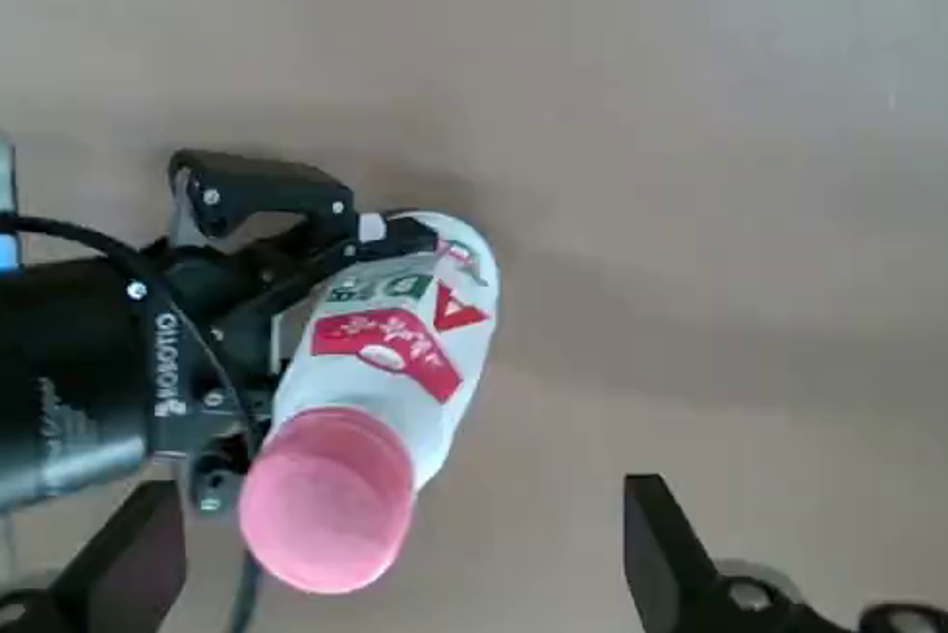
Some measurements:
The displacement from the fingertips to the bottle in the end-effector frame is 11 millimeters left, 5 millimeters up and 46 millimeters forward.
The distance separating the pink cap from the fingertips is 30 millimeters.
